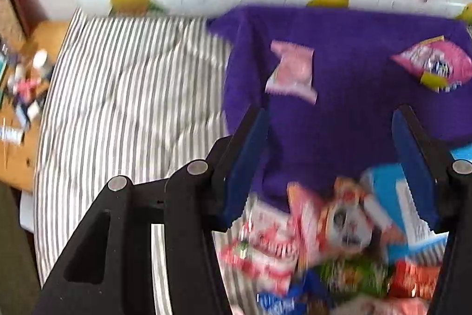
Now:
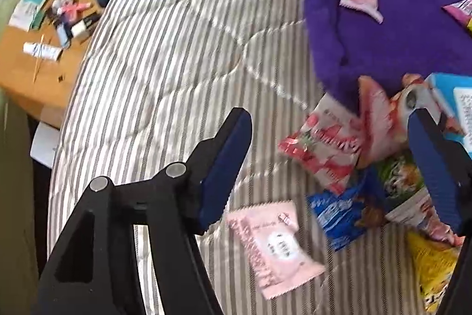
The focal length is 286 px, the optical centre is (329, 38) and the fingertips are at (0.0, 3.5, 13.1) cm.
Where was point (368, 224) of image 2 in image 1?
out of view
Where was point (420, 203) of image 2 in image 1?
[361, 304]
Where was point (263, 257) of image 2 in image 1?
out of view
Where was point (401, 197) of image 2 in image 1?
[344, 295]
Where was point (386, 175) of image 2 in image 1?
[328, 272]
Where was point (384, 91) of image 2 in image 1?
[312, 203]
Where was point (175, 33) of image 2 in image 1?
[107, 140]
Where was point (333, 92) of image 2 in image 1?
[263, 198]
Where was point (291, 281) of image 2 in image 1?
out of view
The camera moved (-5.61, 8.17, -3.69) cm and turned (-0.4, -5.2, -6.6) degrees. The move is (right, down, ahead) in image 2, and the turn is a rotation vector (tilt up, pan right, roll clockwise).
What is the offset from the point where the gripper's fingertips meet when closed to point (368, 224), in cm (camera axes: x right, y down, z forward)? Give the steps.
Same point in image 1: out of view, so can't triangulate
Depth ≈ 19.3 cm
Right of the camera ≈ 3.1 cm
Down from the camera ≈ 14.9 cm
From the fingertips = (right, down, depth) - fingertips = (3.1, 14.9, 19.3) - (0.0, 3.5, 13.1) = (3.1, 11.4, 6.2) cm
Between the fingers? no
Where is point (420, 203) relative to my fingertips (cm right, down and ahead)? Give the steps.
Same point in image 1: (361, 304)
Lens distortion: too large to triangulate
Depth ≈ 18.3 cm
Right of the camera ≈ 6.9 cm
Down from the camera ≈ 12.5 cm
From the fingertips = (right, down, depth) - fingertips = (6.9, 12.5, 18.3) - (0.0, 3.5, 13.1) = (6.9, 9.0, 5.2) cm
Between the fingers? no
